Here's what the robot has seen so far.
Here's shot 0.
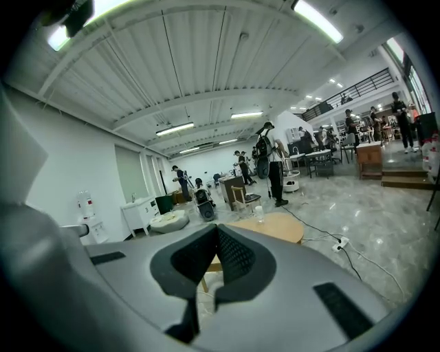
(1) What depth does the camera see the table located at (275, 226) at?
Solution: ~0.77 metres
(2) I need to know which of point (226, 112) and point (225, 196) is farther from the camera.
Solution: point (226, 112)
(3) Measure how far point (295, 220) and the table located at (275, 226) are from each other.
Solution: ~0.19 metres
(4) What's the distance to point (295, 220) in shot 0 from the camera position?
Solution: ~0.74 metres
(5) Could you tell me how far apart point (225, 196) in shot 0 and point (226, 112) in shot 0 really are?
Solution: ~2.82 metres
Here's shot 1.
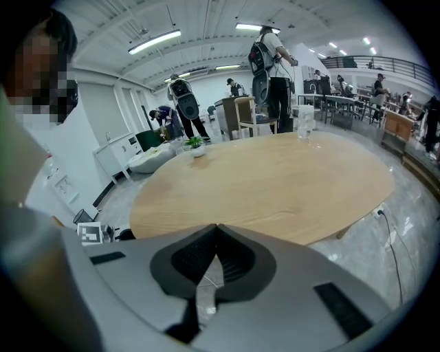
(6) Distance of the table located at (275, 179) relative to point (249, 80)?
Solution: ~5.66 metres
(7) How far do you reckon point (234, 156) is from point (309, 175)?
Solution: ~0.25 metres
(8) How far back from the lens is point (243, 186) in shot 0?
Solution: ~2.43 metres
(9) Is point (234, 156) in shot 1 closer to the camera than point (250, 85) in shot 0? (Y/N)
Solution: Y
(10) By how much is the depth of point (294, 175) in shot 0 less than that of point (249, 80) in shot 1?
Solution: 1.51 metres
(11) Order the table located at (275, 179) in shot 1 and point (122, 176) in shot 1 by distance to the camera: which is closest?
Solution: the table located at (275, 179) in shot 1
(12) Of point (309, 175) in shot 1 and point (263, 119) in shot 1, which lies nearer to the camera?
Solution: point (309, 175) in shot 1
